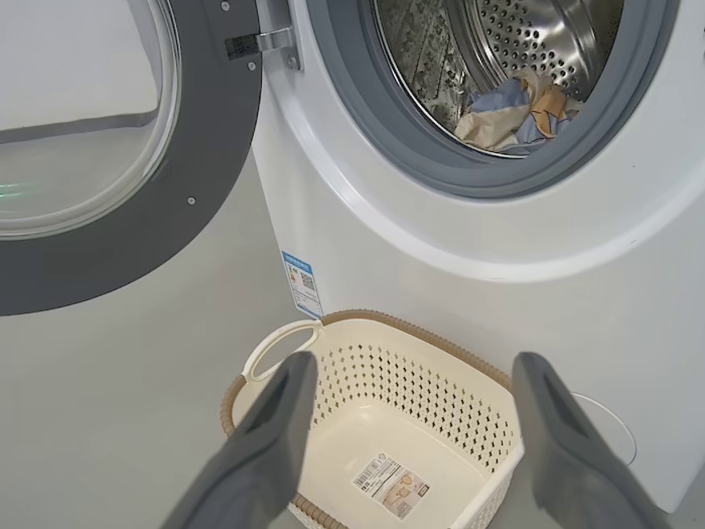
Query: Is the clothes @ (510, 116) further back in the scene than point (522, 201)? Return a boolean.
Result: True
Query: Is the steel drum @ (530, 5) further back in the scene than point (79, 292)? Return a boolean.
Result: True
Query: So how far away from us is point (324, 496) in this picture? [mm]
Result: 521 mm
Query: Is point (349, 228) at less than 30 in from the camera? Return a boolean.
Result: True
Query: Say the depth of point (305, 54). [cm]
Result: 50.1 cm
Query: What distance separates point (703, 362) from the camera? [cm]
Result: 33.5 cm
